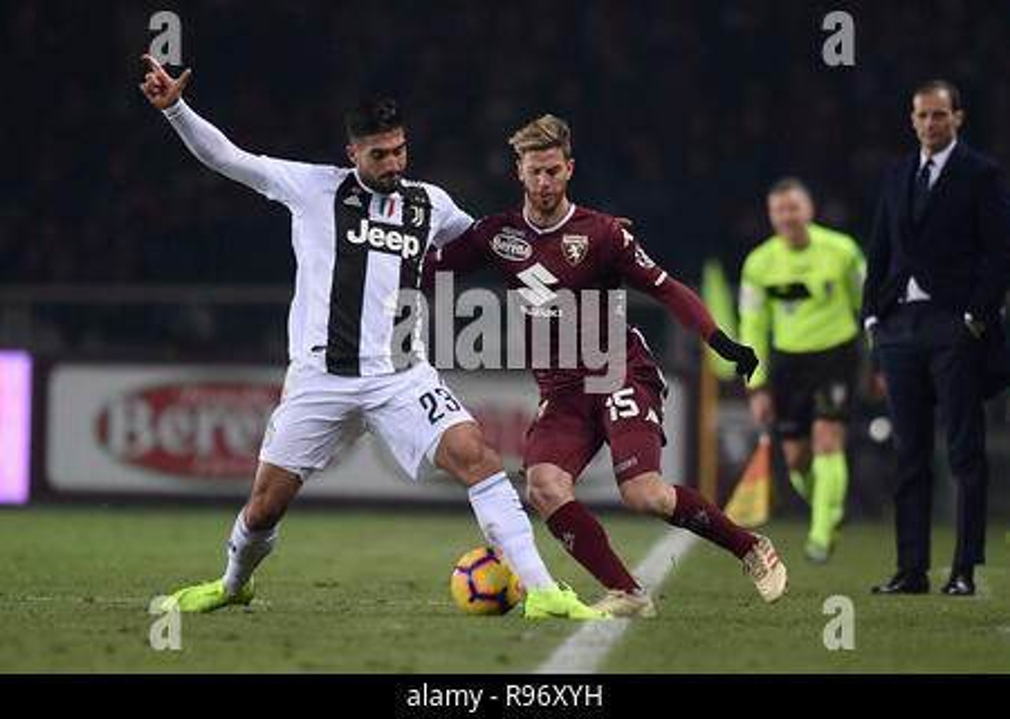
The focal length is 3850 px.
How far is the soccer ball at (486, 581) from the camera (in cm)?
1349.2
